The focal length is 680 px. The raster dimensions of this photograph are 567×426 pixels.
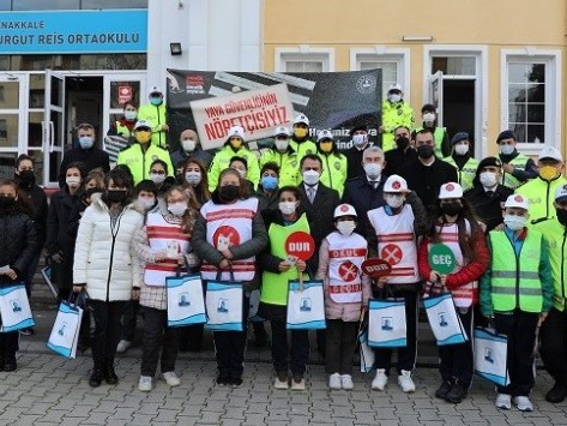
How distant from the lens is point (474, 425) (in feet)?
18.1

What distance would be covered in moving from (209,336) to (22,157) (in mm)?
3151

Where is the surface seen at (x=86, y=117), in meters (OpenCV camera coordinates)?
(-4.57, -2.23, 15.96)

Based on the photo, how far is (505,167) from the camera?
332 inches

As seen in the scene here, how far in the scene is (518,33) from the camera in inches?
538

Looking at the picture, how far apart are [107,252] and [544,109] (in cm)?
1054

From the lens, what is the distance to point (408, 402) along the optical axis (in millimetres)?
6101

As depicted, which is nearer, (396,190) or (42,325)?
(396,190)

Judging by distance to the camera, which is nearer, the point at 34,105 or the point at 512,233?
the point at 512,233

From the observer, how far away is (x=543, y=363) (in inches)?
255

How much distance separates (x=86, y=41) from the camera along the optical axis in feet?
50.4

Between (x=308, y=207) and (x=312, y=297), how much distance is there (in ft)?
4.08

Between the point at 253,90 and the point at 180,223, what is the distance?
18.6 feet

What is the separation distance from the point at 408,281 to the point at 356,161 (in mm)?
3080

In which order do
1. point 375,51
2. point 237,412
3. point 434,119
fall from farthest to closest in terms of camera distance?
point 375,51 → point 434,119 → point 237,412

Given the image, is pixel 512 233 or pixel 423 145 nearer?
pixel 512 233

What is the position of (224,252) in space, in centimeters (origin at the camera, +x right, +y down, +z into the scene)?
(-55, 37, 641)

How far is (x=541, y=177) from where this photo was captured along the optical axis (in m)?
6.72

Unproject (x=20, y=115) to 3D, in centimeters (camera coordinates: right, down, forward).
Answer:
(-600, -222, 1569)

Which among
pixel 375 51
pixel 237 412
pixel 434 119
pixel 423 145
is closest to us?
pixel 237 412

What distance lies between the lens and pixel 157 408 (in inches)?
230

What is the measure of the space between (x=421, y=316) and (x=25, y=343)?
4760 mm

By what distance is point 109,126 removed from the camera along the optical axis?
15.4 meters
